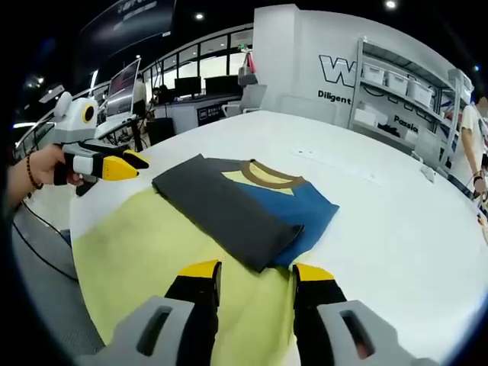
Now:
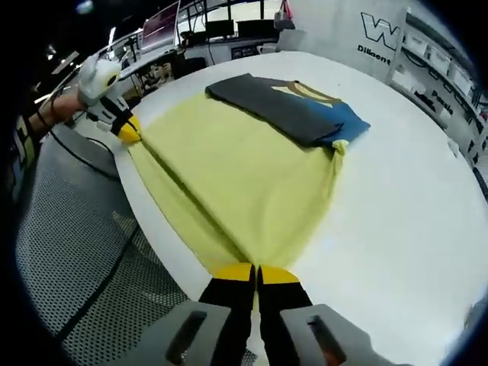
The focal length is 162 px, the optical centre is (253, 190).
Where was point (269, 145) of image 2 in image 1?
hidden
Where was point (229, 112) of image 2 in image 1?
[172, 221]
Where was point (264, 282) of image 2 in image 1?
on the gripper
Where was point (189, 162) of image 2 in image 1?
[134, 291]
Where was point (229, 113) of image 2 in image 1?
[172, 224]
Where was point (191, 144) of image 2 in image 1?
[134, 266]
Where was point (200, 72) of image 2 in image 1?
[156, 147]
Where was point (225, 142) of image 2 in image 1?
[166, 270]
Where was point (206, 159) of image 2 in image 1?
[149, 291]
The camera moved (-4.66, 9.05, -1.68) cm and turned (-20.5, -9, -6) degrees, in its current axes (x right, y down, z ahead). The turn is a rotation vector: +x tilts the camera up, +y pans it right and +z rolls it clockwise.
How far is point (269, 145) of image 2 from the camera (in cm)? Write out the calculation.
Same point in image 1: hidden, so can't triangulate
Depth ≈ 21.0 cm
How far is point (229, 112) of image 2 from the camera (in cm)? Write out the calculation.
Same point in image 1: (172, 221)
Lens distortion: too large to triangulate
Depth ≈ 26.1 cm
